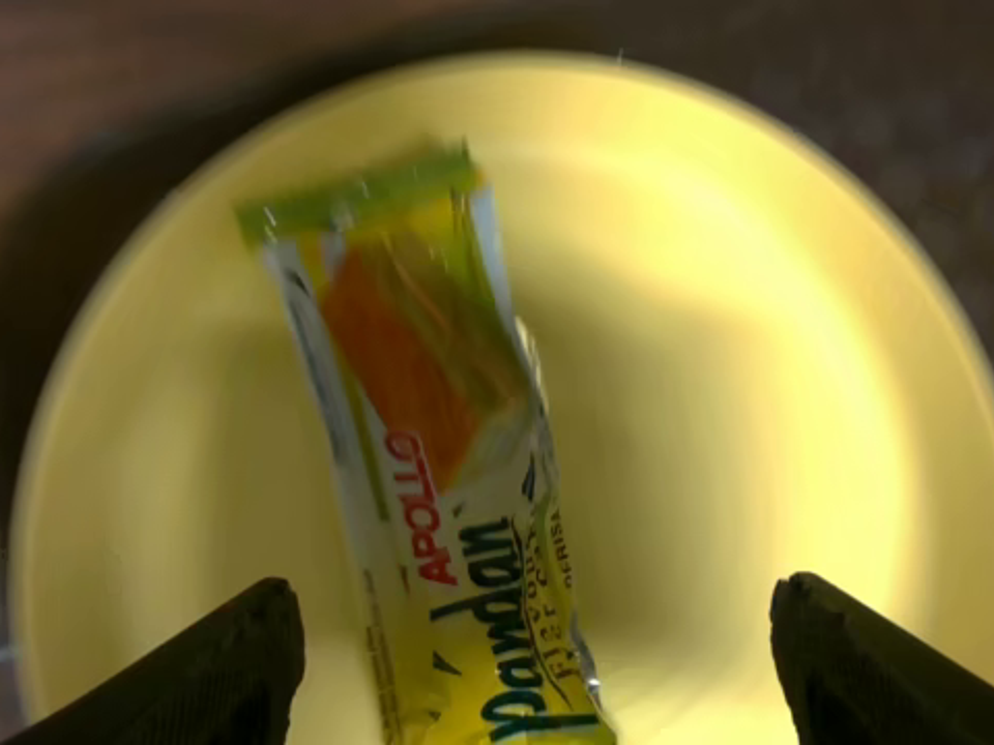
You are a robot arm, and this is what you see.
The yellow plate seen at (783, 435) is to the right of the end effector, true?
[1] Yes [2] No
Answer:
[1] Yes
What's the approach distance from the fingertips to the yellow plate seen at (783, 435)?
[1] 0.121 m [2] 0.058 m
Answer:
[2] 0.058 m
